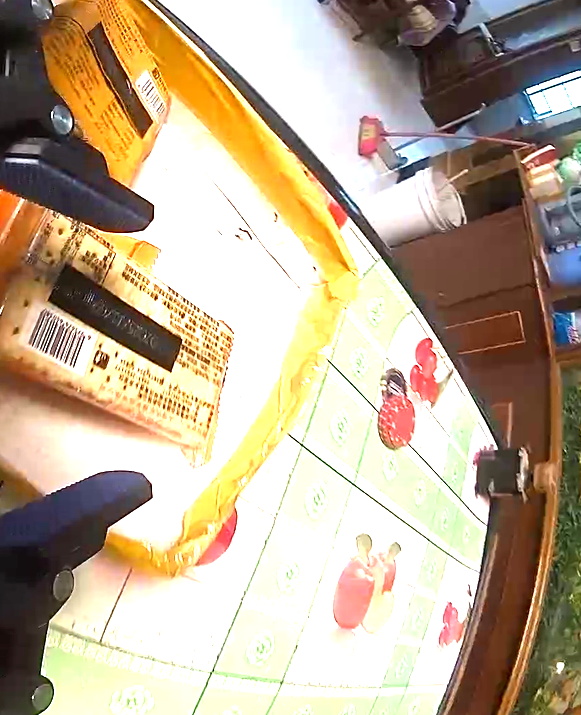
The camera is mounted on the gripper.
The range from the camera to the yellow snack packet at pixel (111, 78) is 13 cm.
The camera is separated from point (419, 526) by 34 cm.
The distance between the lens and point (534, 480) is 41 cm.
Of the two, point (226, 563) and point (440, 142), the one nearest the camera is point (226, 563).
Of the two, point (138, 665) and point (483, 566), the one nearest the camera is point (138, 665).
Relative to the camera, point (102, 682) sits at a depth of 13 cm.
